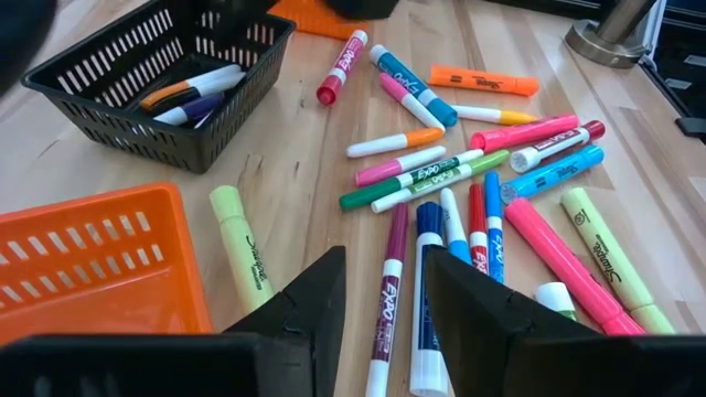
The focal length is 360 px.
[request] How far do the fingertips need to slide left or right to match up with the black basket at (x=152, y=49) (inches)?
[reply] 6.9 left
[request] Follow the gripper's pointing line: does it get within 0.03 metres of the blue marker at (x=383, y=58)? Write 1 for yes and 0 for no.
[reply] 0
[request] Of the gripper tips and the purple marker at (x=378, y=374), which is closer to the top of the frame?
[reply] the gripper tips
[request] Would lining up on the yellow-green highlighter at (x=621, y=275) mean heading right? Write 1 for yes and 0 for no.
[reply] 1
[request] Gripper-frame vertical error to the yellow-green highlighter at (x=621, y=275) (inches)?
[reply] 2.7 down
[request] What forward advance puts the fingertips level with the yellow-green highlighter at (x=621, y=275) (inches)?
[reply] 4.2
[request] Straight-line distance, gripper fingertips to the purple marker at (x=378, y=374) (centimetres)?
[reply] 9.6
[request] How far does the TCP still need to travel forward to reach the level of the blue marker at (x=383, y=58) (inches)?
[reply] 11.2
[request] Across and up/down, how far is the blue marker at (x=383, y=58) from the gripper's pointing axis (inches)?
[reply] 0.7 right / 2.7 up
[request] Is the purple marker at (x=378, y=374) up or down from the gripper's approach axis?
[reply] down
